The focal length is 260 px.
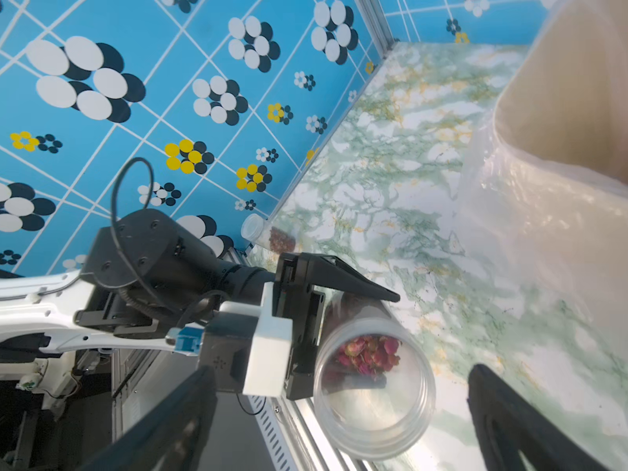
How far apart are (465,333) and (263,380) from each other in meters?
0.336

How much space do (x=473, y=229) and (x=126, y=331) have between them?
1.035 ft

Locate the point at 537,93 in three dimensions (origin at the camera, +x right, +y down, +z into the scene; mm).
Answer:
(176, -105, 191)

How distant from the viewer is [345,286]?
209 mm

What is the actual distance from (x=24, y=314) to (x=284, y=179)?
0.588m

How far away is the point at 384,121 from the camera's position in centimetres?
61.3

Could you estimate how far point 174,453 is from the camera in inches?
3.39

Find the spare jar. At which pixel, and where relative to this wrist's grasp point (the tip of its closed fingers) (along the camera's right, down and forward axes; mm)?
[266, 233], offset (-117, -55, 537)

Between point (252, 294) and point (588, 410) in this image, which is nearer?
point (252, 294)

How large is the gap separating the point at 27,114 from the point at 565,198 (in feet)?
2.404

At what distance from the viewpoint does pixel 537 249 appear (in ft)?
0.529

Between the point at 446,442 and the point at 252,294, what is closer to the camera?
the point at 252,294

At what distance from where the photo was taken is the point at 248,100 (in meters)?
0.640

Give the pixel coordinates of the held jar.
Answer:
(375, 387)

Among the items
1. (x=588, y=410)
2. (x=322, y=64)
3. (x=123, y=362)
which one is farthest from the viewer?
(x=123, y=362)

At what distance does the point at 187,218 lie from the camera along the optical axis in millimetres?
701

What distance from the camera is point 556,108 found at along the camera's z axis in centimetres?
20.2

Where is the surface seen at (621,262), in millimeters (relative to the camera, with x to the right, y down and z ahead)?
(162, 13, 125)

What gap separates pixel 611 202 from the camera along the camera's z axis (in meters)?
0.121
